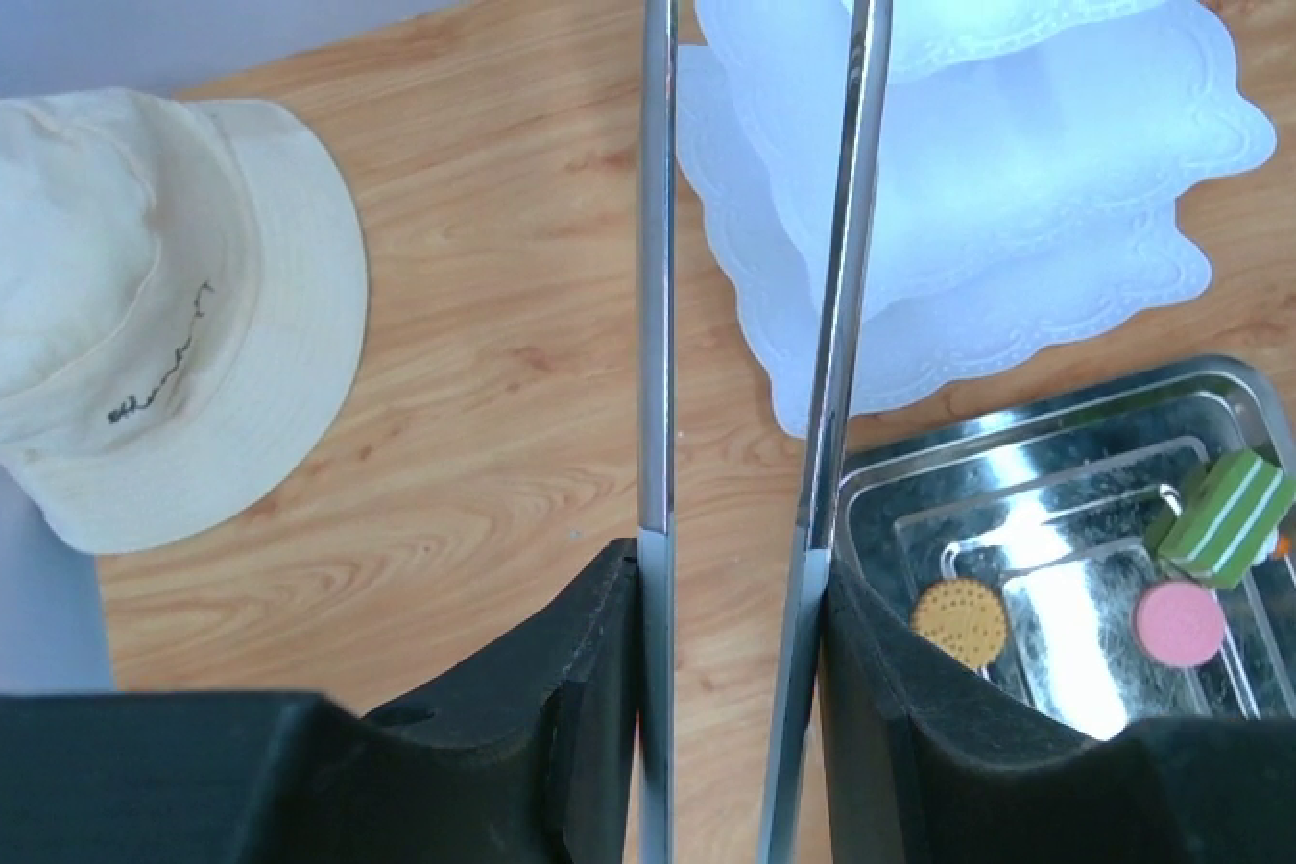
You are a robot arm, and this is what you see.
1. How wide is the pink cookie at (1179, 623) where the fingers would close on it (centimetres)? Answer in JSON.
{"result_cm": 4.7}
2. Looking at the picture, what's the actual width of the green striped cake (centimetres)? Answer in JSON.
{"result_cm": 6.9}
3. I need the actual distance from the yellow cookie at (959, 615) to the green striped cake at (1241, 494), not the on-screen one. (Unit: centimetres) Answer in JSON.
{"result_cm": 15.4}
